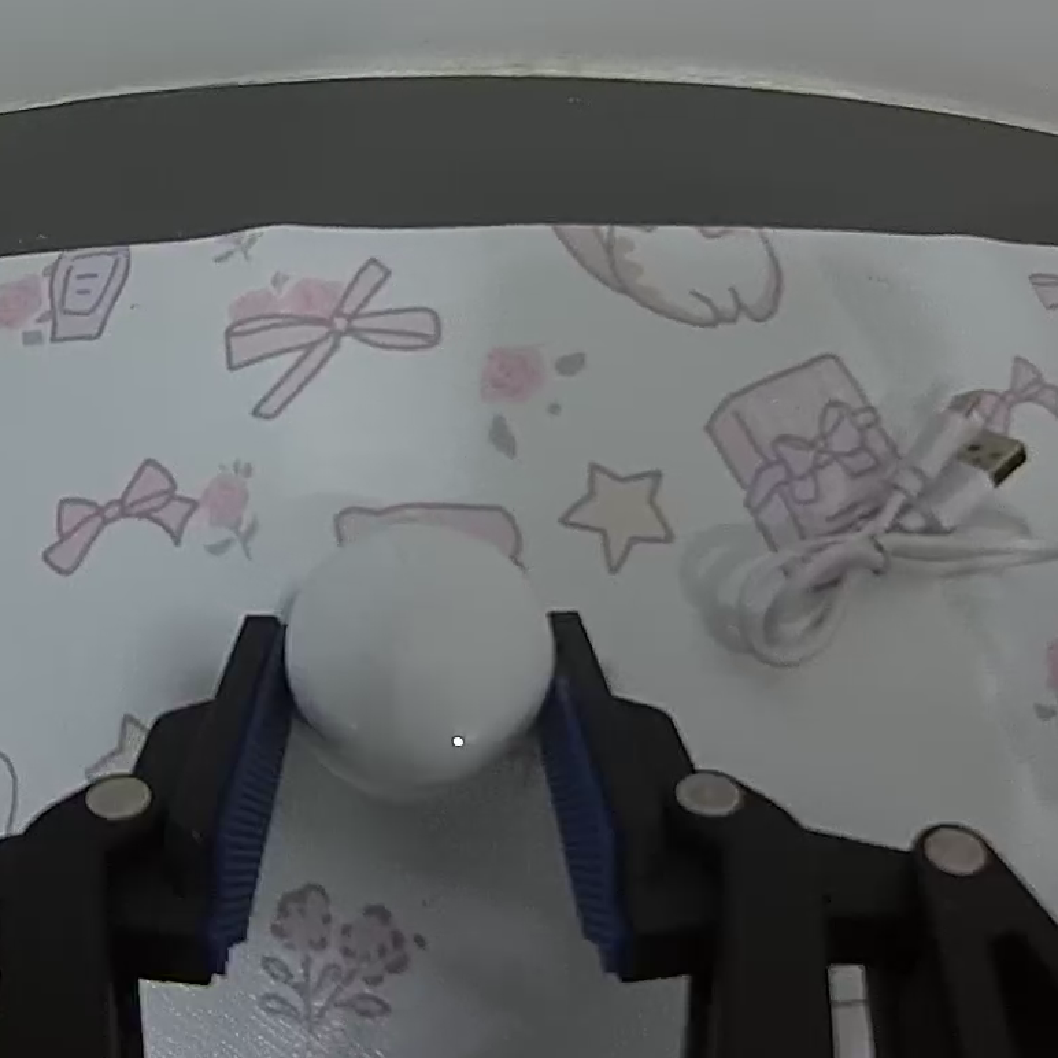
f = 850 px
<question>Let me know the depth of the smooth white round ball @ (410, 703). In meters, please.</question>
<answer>0.105 meters.</answer>
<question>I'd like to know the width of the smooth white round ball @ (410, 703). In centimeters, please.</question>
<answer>3.5 centimeters, roughly.</answer>
